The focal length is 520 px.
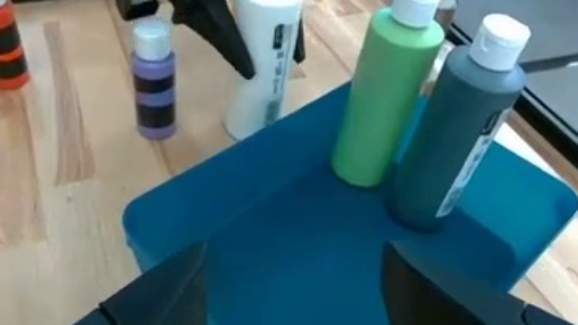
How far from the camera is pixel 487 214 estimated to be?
0.41 metres

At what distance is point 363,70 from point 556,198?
162 mm

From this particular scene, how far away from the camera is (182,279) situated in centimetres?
8.3

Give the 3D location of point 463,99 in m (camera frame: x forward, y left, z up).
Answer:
(0.323, -0.106, 0.038)

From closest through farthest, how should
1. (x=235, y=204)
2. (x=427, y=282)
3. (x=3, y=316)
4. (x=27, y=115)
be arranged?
1. (x=427, y=282)
2. (x=3, y=316)
3. (x=235, y=204)
4. (x=27, y=115)

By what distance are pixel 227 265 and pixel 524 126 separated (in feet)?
1.09

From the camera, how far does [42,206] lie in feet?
1.21

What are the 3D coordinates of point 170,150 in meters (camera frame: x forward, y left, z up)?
(0.427, 0.099, 0.010)

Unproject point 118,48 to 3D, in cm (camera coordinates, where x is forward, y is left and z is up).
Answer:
(51.6, 17.2, 11.5)

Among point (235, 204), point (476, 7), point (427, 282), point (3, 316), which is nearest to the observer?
point (427, 282)

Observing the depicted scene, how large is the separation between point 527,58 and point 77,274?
2.34 metres

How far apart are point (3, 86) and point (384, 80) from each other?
0.33 meters

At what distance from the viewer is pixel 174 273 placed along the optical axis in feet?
0.28

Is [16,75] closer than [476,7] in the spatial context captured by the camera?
Yes

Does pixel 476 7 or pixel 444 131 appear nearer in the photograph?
pixel 444 131

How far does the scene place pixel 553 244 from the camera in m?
0.42

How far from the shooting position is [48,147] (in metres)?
0.41

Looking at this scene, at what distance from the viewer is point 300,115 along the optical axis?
38.2cm

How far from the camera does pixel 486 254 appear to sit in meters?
0.40

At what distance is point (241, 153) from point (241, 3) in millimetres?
107

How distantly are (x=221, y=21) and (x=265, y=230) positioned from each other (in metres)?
0.16

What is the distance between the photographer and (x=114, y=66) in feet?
1.63

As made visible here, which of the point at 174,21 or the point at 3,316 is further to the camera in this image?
the point at 174,21
